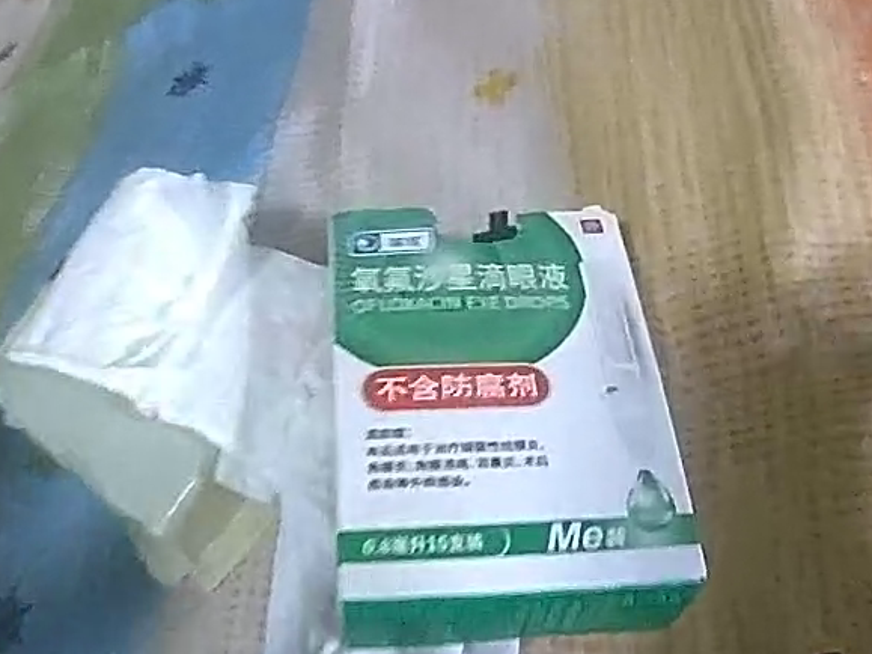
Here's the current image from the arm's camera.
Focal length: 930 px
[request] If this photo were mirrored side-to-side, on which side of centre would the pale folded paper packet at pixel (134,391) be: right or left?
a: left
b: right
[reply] b
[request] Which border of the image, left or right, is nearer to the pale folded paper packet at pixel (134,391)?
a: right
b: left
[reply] b
